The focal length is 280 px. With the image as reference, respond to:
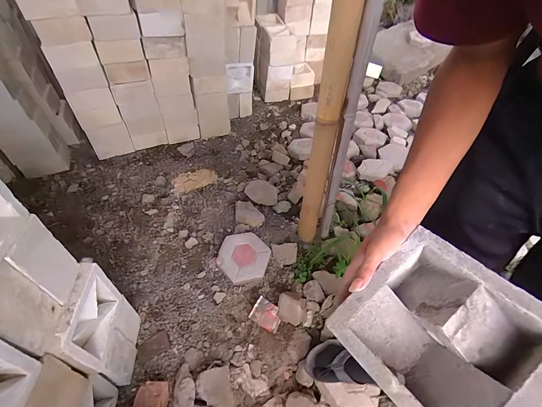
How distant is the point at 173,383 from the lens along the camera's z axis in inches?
34.07

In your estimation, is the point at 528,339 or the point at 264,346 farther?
the point at 264,346

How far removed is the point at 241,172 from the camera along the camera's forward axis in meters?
1.584

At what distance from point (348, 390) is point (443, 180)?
2.440ft

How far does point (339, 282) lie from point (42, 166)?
5.131ft

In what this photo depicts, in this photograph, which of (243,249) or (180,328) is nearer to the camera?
(180,328)

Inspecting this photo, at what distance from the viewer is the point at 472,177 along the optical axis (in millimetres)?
438

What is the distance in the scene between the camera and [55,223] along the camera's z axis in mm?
1245

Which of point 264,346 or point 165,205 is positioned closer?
point 264,346

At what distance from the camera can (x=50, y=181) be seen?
1.434m

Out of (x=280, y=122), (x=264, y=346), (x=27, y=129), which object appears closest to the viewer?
(x=264, y=346)

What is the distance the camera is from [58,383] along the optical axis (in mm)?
572

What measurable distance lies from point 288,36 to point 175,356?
218.8 centimetres

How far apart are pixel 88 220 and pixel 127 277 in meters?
0.385

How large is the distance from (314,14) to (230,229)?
6.409ft

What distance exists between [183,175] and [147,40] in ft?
2.115

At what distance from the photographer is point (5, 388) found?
18.73 inches

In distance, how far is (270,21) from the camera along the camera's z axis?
2259 millimetres

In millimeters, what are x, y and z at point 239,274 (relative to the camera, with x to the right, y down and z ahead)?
(-121, 275, 1068)

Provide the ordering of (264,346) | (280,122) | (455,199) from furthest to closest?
(280,122) → (264,346) → (455,199)

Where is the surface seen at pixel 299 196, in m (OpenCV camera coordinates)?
(0.148, -0.034, 1.429)

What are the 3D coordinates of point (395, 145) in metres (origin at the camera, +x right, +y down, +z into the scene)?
(0.797, -0.369, 1.771)

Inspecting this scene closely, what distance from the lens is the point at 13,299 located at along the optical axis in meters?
0.485
